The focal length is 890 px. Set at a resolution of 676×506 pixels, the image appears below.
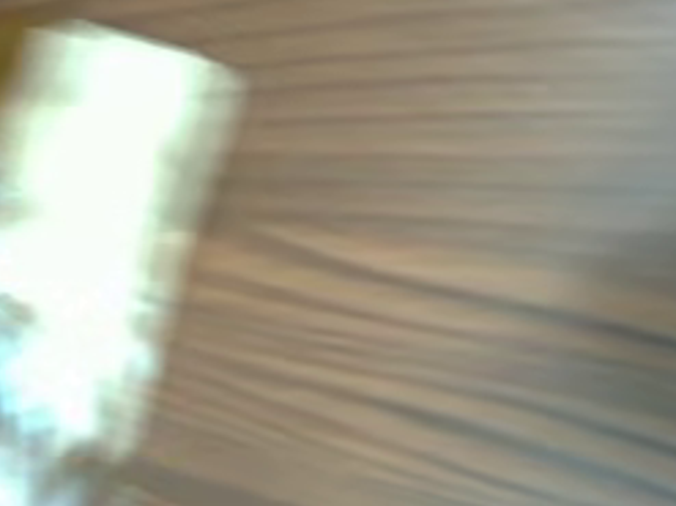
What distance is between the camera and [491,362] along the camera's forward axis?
0.197 meters

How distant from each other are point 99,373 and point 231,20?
4.05 inches

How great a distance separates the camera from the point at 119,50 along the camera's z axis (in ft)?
0.759

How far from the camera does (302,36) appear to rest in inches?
8.19

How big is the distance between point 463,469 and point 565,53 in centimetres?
9.5

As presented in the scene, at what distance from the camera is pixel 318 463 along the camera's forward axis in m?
0.223

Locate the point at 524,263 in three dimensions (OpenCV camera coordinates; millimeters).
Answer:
(40, 2, 190)

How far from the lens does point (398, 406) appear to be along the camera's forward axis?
0.210 m

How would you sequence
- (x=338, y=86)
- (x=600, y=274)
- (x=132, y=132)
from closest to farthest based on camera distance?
(x=600, y=274), (x=338, y=86), (x=132, y=132)

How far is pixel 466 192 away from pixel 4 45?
0.454 feet

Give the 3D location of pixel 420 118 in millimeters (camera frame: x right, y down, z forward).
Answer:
(18, -30, 197)

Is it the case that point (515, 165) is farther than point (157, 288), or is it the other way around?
point (157, 288)

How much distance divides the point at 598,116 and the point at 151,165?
0.110 meters

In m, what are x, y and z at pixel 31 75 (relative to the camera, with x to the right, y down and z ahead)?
(-0.082, -0.047, 0.239)

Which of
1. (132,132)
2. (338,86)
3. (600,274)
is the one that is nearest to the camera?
(600,274)

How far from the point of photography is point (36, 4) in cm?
24.6

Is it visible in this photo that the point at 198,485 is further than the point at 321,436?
Yes

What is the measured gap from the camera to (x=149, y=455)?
250mm

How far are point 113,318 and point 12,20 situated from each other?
88 mm

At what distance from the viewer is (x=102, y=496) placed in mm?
262

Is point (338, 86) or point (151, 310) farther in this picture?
point (151, 310)

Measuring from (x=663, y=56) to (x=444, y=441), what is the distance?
0.319 feet

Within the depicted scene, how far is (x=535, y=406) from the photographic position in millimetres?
194
